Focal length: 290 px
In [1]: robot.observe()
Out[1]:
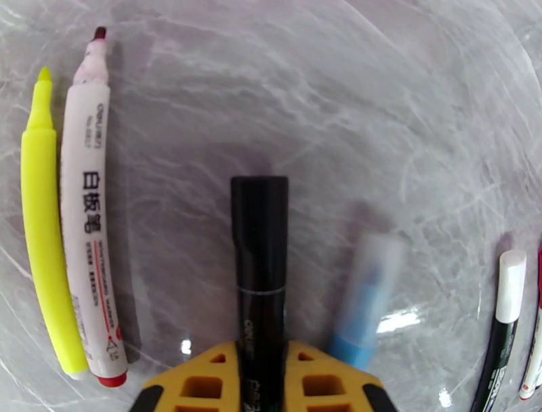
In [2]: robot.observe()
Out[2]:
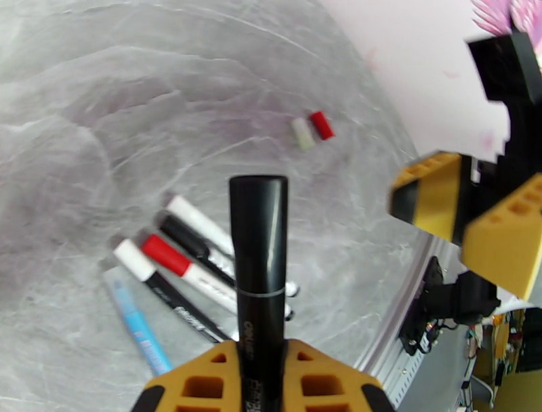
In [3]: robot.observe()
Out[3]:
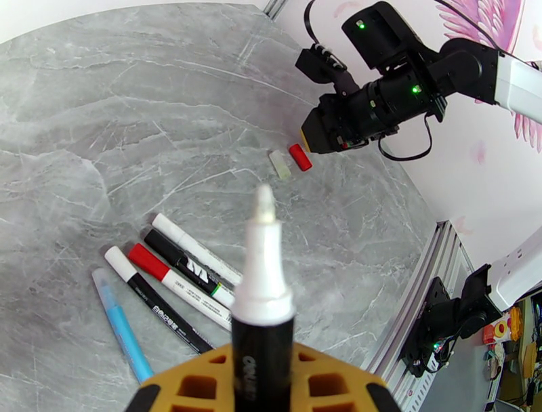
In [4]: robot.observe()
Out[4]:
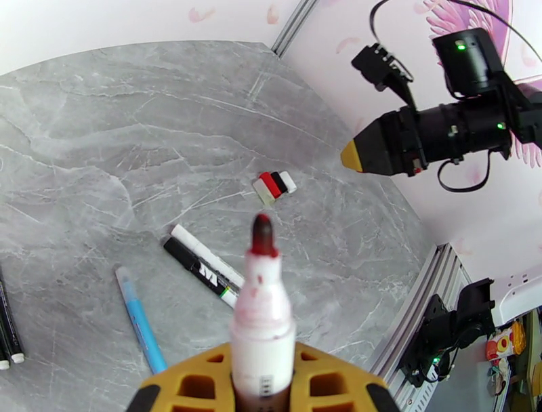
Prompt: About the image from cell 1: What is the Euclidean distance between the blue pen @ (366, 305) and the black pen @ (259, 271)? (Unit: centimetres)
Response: approx 4.6 centimeters

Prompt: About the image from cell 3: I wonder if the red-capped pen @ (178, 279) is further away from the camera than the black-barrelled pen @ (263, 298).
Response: Yes

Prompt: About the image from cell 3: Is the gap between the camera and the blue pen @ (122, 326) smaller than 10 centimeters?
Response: No

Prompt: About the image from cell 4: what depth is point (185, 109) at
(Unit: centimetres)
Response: That's 42.0 centimeters.

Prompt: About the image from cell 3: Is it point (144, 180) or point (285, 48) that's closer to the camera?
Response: Point (144, 180) is in front.

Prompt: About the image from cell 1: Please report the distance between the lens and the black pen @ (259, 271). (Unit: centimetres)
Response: I'd estimate 7.2 centimeters.

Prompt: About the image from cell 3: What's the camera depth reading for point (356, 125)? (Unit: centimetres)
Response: Roughly 30.1 centimeters.

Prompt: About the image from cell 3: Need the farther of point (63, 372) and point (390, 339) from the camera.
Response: Point (390, 339).

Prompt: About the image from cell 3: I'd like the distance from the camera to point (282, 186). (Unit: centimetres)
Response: Approximately 36.3 centimeters.

